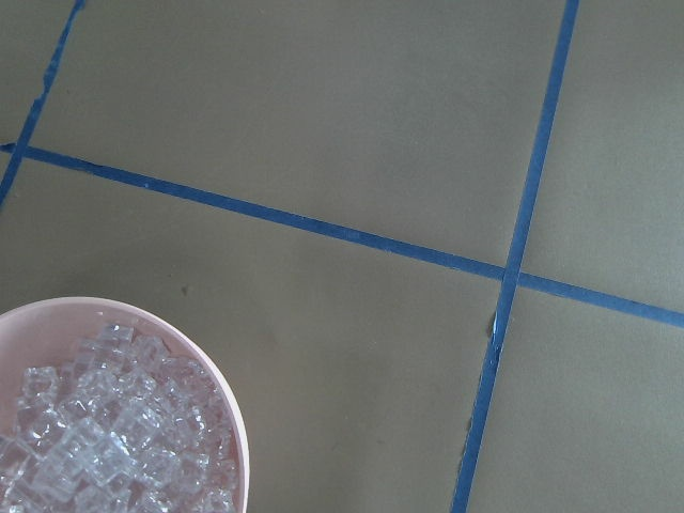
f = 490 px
Operator: How far apart are pixel <464, 149> and the ice seen at <102, 429> in real space, point to point? In centimeters, please. Format: JSON
Robot: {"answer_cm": 32.1}
Operator: How far apart are pixel <668, 401> and pixel <651, 271> in real space, point to point? In centimeters, please. Format: JSON
Robot: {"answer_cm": 9.2}
Operator: How far apart are pixel <30, 471> and pixel <58, 338> in real space, point to point? In centimeters, please. Format: JSON
Robot: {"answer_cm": 8.5}
Operator: How far apart are pixel <115, 161> and pixel <124, 317> in real space, point to point? In centimeters, please. Format: JSON
Robot: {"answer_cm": 15.4}
Operator: Depth to the ice seen at <102, 429>, please. In centimeters, please. Format: JSON
Robot: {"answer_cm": 31.4}
Operator: Pixel <30, 471> or pixel <464, 149>, farther from camera? Format: JSON
Robot: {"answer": "pixel <464, 149>"}
Operator: Need to know if pixel <124, 317> is further from the camera than pixel <651, 271>. Format: JSON
Robot: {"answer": false}
